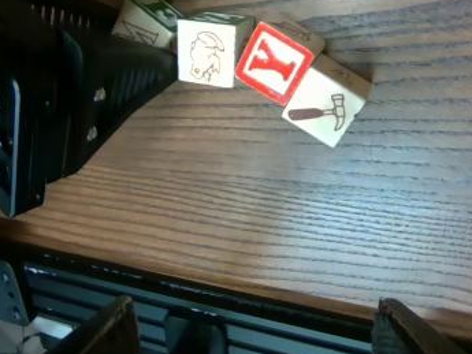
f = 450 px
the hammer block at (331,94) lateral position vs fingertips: Right by 4 centimeters
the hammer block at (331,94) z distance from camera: 20 centimeters
